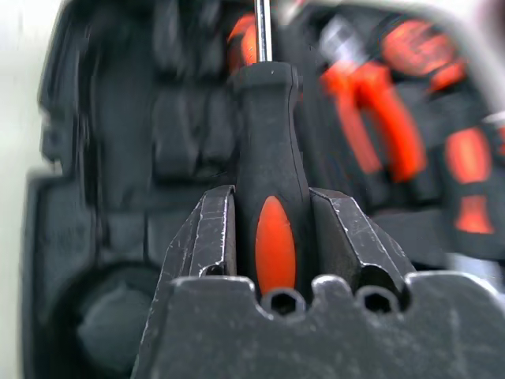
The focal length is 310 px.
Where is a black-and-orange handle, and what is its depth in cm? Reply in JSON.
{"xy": [272, 197], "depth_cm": 8.5}
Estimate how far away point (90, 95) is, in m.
0.167
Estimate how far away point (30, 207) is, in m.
0.129
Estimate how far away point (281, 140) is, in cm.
9.2
